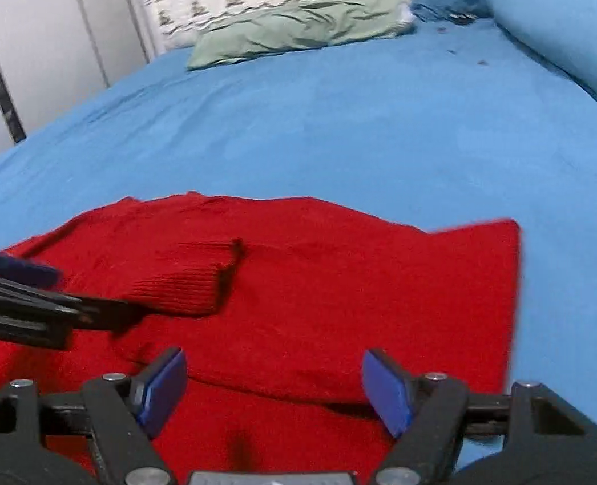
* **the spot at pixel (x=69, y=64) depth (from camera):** 57.6 inches
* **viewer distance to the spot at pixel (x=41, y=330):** 6.6 inches
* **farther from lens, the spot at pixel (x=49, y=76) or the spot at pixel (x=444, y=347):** the spot at pixel (x=49, y=76)
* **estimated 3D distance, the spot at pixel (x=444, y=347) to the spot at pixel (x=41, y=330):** 6.9 inches
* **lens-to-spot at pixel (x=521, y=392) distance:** 3.3 inches
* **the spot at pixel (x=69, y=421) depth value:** 3.0 inches
